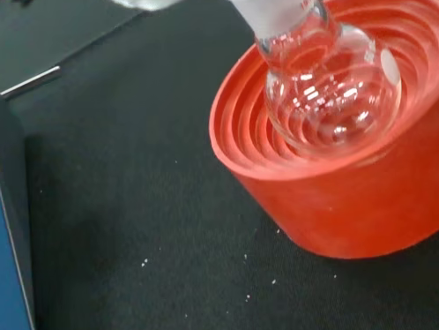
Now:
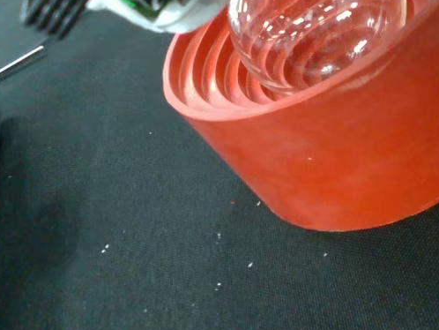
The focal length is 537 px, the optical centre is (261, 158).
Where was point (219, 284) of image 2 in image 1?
[248, 296]
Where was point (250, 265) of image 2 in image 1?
[274, 281]
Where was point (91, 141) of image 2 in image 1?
[119, 164]
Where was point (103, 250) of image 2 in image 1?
[143, 263]
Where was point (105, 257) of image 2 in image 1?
[145, 270]
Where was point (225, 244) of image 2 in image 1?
[251, 264]
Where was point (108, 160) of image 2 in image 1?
[138, 183]
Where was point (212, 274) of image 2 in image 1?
[241, 288]
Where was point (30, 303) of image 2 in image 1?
[78, 307]
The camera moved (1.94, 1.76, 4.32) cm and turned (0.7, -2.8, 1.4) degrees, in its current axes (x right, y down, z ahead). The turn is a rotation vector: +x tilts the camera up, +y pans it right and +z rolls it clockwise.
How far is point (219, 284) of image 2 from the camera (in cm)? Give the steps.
Match in image 1: (248, 296)
Lens distortion: small
Corrected for the turn = (248, 296) rotated by (-0.7, 2.8, -1.4) degrees = (278, 303)
Disparity in x = 278 - 219 = 59 px
Pixels from centre = 278 - 261 = 17 px
Depth = (focal length * move right - pixels from centre * move ahead) / disparity = (537 * 1.94 - 17 * 4.32) / 59 = (1041.78 - 73.44) / 59 = 968.34 / 59 = 16.4 cm
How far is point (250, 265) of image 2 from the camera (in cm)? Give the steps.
Match in image 1: (274, 281)
Lens distortion: small
Corrected for the turn = (274, 281) rotated by (-0.7, 2.8, -1.4) degrees = (303, 288)
Disparity in x = 303 - 250 = 53 px
Pixels from centre = 303 - 261 = 42 px
Depth = (focal length * move right - pixels from centre * move ahead) / disparity = (537 * 1.94 - 42 * 4.32) / 53 = (1041.78 - 181.44) / 53 = 860.34 / 53 = 16.2 cm
